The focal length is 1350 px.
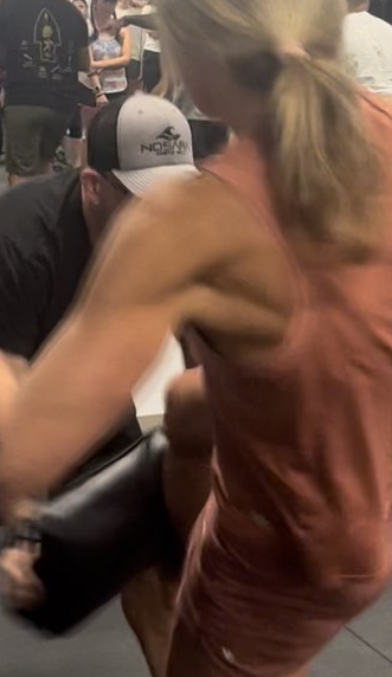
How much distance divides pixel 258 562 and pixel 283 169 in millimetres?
445

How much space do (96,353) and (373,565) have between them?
42cm

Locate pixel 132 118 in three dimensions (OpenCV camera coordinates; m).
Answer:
(-0.10, -0.34, 2.08)

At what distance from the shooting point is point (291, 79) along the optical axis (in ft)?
3.93

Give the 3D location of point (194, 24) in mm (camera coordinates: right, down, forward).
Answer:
(-1, -288, 1224)

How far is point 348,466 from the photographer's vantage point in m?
1.36

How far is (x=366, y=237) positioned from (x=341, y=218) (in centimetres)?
4

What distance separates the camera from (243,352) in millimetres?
1280

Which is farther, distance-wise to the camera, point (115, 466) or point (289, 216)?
point (115, 466)

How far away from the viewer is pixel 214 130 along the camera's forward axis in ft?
13.0

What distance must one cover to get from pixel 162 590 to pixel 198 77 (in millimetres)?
1238

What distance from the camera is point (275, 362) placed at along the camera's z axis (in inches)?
50.4

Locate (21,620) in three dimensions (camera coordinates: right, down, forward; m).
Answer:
(-0.21, 0.35, 1.69)

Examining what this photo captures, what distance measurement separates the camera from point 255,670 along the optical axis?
1.46 m

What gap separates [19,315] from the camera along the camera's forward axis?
88.7 inches

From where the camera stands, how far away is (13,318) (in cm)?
225

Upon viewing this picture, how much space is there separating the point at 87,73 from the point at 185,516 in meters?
2.51

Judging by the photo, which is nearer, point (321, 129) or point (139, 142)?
point (321, 129)

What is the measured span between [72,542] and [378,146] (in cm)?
65

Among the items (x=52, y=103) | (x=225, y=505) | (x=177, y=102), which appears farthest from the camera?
(x=52, y=103)

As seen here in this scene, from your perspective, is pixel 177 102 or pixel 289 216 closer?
pixel 289 216

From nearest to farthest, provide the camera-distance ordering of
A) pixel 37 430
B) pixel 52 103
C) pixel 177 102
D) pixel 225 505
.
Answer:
pixel 37 430
pixel 225 505
pixel 177 102
pixel 52 103

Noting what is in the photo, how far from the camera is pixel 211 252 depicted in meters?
1.21
